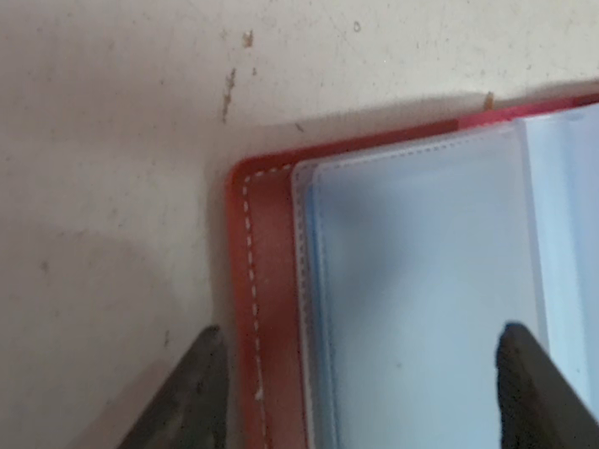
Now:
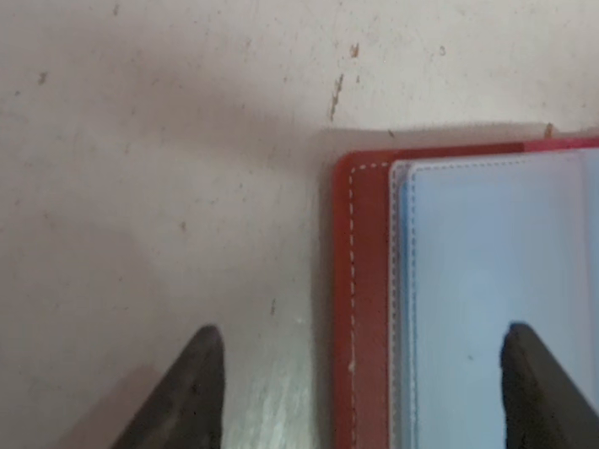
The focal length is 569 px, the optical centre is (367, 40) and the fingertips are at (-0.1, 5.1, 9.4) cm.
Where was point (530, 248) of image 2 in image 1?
[465, 236]
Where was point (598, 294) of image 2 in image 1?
[547, 273]
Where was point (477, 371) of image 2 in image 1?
[410, 377]
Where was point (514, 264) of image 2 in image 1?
[448, 256]
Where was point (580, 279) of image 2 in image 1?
[524, 260]
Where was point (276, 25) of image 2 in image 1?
[145, 21]
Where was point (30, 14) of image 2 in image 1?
out of view
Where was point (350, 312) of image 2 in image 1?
[254, 335]
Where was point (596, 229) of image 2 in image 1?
[543, 204]
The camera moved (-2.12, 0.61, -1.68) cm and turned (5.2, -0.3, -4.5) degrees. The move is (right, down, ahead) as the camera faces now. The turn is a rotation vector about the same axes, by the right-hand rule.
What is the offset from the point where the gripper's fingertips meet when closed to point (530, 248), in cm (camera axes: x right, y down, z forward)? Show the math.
Same point in image 1: (465, 236)
Lens distortion: small
Without the rotation = (465, 236) rotated by (-5.2, 0.3, 4.5) degrees = (453, 304)
Disparity in x = 453 - 530 = -77 px
Pixels from centre = 453 - 367 = 86 px
Depth = (focal length * move right - pixels from centre * move ahead) / disparity = (569 * (-2.12) - 86 * (-1.68)) / (-77) = (-1206.28 - (-144.48)) / (-77) = -1061.8 / (-77) = 13.8 cm
Right of the camera ~ 4.0 cm
Down from the camera ~ 4.8 cm
From the fingertips = (right, down, depth) - fingertips = (4.0, 4.8, 13.8) - (-0.1, 5.1, 9.4) = (4.1, -0.3, 4.4) cm
Between the fingers? no
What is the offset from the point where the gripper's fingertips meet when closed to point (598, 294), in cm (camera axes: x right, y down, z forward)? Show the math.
Same point in image 1: (547, 273)
Lens distortion: small
Without the rotation = (547, 273) rotated by (-5.2, 0.3, 4.5) degrees = (537, 351)
Disparity in x = 537 - 598 = -61 px
Pixels from centre = 537 - 367 = 170 px
Depth = (focal length * move right - pixels from centre * move ahead) / disparity = (569 * (-2.12) - 170 * (-1.68)) / (-61) = (-1206.28 - (-285.6)) / (-61) = -920.68 / (-61) = 15.1 cm
Right of the camera ~ 6.1 cm
Down from the camera ~ 6.3 cm
From the fingertips = (right, down, depth) - fingertips = (6.1, 6.3, 15.1) - (-0.1, 5.1, 9.4) = (6.2, 1.2, 5.7) cm
Between the fingers? no
